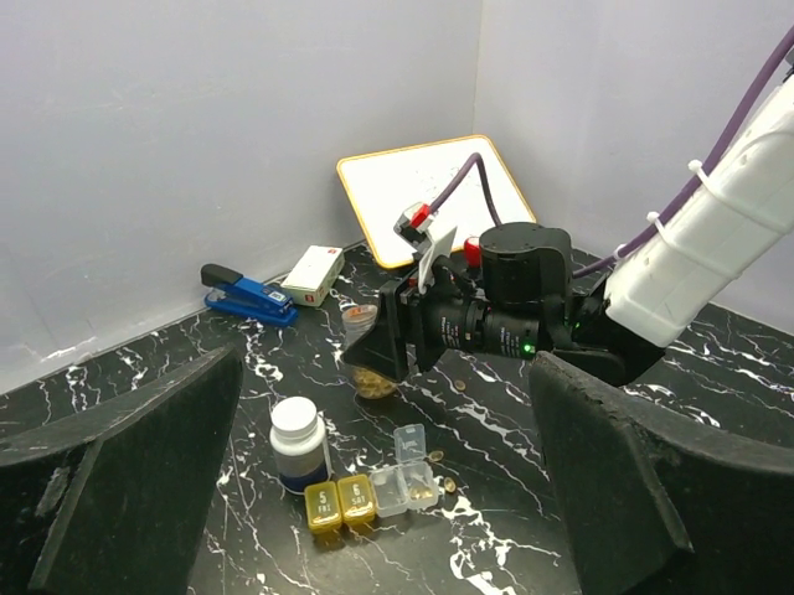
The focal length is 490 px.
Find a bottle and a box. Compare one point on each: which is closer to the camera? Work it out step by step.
Bottle: at (299, 439), depth ≈ 41.6 cm
Box: at (310, 282), depth ≈ 69.3 cm
Compare the depths: 41.6 < 69.3
Closer to the camera: bottle
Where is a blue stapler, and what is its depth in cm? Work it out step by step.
Location: (236, 294)
Opposite edges: (202, 283), (295, 309)
Span in pixels = √((295 - 202)² + (309 - 283)²) = 97 px
Physical span ≈ 14.1 cm
Distance = focal length · physical span / span in pixels = 490 · 14.1 / 97 = 71.2 cm
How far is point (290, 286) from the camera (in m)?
0.689
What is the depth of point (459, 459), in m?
0.481
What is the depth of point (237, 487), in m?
0.463
